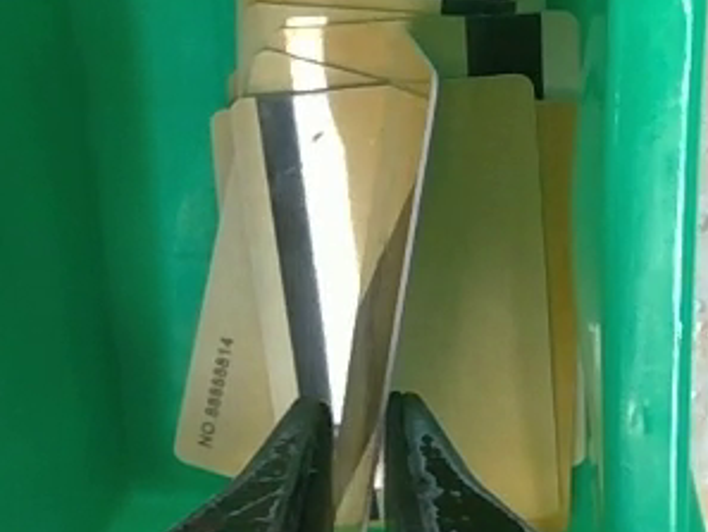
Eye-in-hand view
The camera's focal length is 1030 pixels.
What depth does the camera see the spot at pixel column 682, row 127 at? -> 111 mm
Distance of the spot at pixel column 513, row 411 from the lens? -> 195 mm
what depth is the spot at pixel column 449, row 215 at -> 183 mm
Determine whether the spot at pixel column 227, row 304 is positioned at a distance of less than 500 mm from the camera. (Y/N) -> Y
